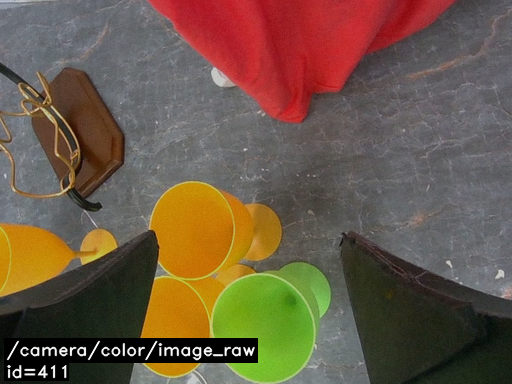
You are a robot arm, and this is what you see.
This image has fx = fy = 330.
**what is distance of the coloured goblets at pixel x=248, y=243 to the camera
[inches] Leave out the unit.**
12

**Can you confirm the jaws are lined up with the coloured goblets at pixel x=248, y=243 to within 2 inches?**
no

